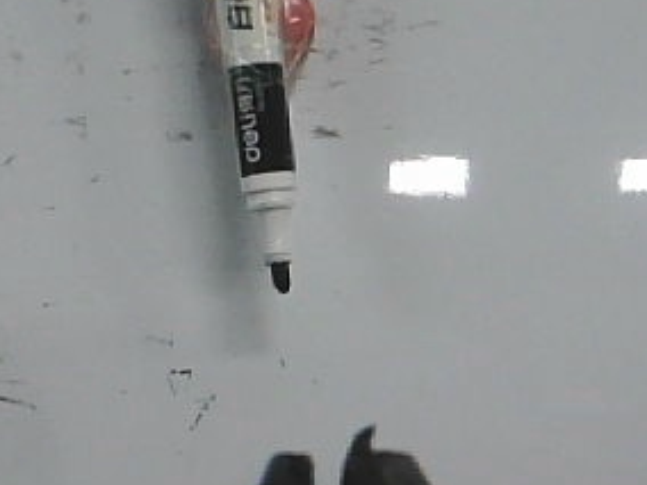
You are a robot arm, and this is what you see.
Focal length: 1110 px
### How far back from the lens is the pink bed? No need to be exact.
This image doesn't seem to have a pink bed in it.

### Give me the range from the camera to the spot at column 269, row 363. No need to be exact.
308 millimetres

### From the camera, how far is the spot at column 324, row 269? No need to be exact.
309 millimetres

### Can you tell how far the uncapped black-and-white marker pen is from the camera? No need to be exact.
284 millimetres

